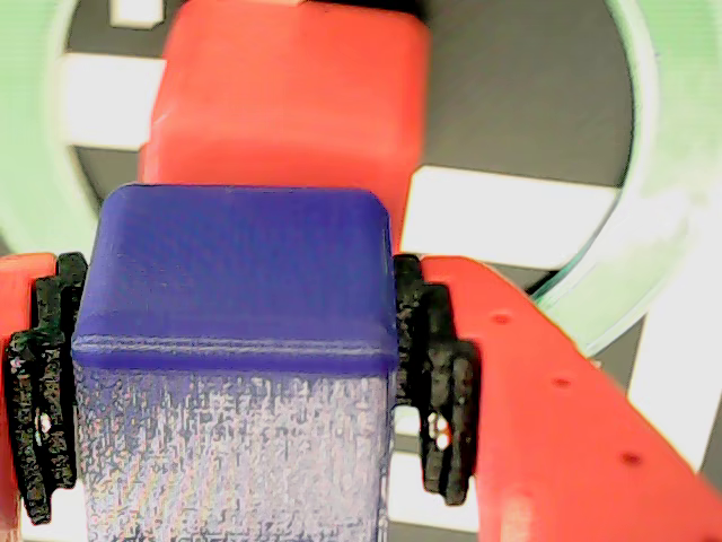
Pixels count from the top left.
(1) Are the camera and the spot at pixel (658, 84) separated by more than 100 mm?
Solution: yes
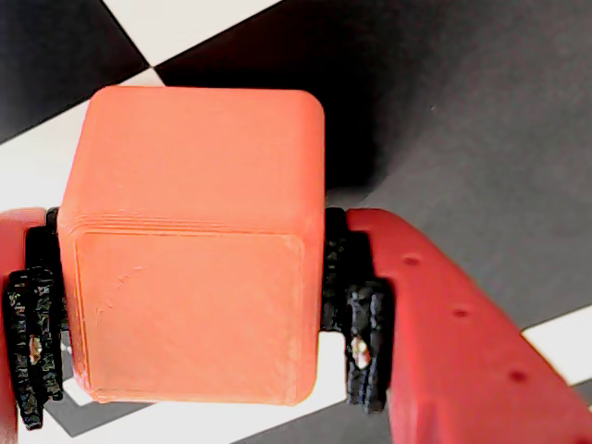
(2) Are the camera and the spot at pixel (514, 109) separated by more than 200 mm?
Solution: no
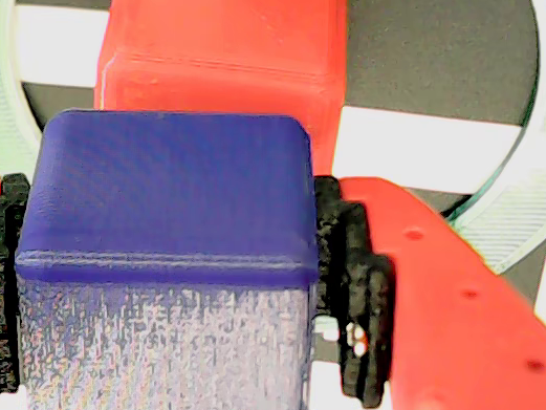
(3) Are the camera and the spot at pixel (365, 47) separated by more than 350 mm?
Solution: no
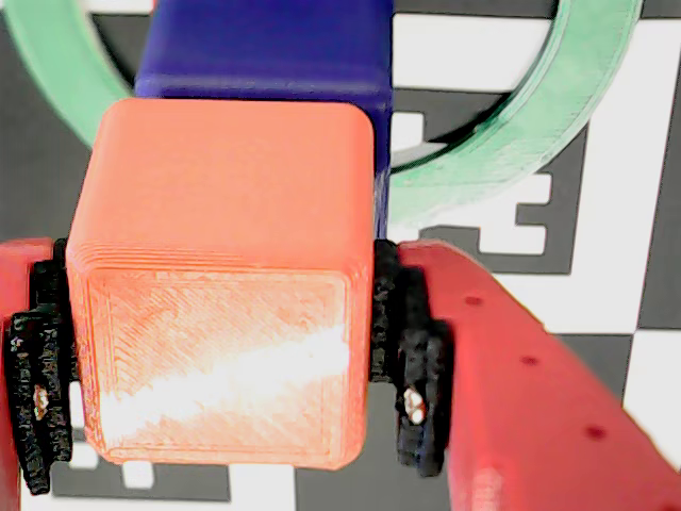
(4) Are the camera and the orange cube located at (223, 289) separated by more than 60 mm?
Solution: yes
